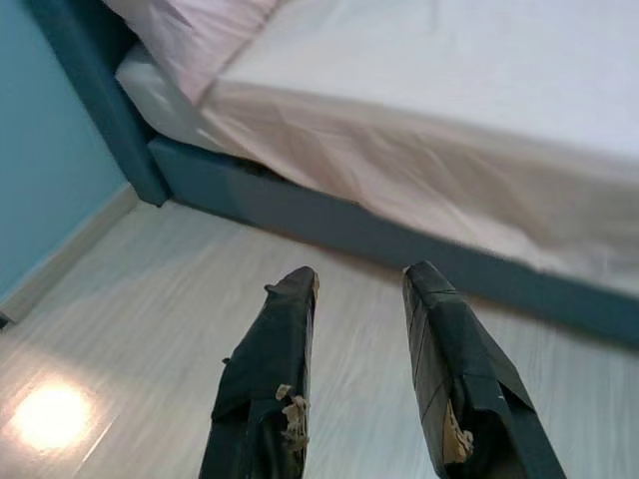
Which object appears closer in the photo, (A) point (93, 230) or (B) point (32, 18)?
(B) point (32, 18)

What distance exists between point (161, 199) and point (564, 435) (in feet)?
3.466

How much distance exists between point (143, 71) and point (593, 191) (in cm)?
82.5

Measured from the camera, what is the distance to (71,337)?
0.918 m

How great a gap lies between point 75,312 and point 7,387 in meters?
0.190

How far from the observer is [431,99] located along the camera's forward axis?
0.648 metres

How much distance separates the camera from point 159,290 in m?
0.976

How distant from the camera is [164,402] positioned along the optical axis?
81.2 cm

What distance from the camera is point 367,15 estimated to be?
852 mm

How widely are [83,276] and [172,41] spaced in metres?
0.629

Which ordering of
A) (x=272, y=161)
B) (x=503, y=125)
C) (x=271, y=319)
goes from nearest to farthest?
(x=271, y=319), (x=503, y=125), (x=272, y=161)

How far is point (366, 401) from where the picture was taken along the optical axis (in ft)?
2.487

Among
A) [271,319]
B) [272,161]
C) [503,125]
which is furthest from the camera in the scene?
[272,161]

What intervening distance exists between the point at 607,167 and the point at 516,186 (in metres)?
0.116

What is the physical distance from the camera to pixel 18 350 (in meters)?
0.905

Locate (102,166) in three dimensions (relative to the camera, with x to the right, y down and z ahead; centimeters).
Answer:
(-52.7, -16.4, 97.1)

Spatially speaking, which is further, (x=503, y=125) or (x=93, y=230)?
(x=93, y=230)

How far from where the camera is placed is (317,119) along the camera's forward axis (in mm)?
706

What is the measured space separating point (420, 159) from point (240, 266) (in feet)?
1.732

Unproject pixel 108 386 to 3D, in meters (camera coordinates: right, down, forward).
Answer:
(-0.446, 0.321, 0.843)

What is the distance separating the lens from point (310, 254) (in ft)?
3.229

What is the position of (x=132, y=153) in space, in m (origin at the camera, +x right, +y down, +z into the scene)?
(-0.451, -0.194, 0.966)

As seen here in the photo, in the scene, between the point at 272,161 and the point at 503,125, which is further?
the point at 272,161
